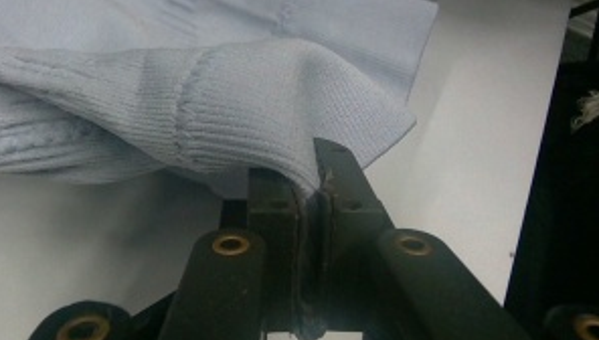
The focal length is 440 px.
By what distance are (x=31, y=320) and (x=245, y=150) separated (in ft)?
0.387

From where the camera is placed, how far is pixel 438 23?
0.242 metres

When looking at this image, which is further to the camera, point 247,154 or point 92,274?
point 92,274

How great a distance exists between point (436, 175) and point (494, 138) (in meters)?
0.038

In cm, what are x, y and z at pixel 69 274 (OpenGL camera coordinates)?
(-8.7, -4.0, -15.9)

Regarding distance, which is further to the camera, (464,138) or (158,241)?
(464,138)

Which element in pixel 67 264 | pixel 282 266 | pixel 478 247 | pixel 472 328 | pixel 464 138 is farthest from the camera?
pixel 464 138

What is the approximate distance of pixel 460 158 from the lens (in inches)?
8.19

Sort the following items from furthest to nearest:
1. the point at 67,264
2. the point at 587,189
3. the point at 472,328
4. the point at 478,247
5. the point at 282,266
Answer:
1. the point at 587,189
2. the point at 478,247
3. the point at 67,264
4. the point at 282,266
5. the point at 472,328

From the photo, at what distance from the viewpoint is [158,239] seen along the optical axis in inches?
6.70

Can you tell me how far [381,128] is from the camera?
0.436 ft

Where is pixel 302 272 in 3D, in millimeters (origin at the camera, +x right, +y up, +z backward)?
(0, -21, -89)

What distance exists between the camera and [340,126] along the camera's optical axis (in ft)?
0.418

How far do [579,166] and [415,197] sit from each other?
13.0cm

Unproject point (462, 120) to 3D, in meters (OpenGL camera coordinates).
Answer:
(0.077, 0.024, -0.217)

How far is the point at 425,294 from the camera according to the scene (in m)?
0.064

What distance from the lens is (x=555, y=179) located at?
26.4 cm

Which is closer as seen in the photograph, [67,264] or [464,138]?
[67,264]

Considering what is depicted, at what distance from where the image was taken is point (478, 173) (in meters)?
0.206

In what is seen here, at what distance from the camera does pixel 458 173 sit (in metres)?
0.205

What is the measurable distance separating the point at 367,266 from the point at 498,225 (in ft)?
0.439

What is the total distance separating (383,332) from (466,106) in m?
0.171

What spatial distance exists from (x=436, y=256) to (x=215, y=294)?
0.036m
